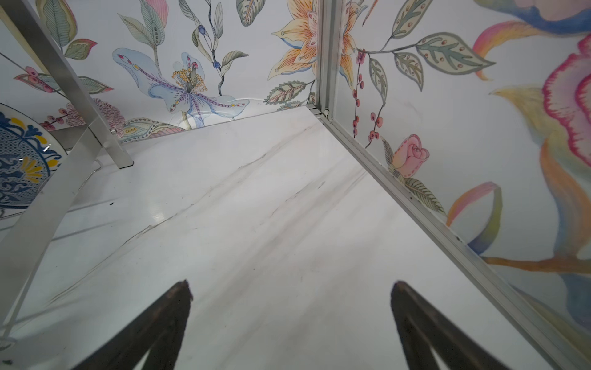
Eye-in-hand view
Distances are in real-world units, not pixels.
From the point at column 202, row 307 to the point at column 335, row 122 it is 429 mm.
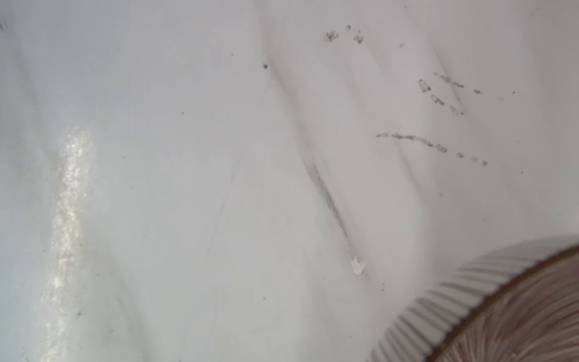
From the point at column 569, row 1 to the point at column 362, row 185 it is 131 mm.
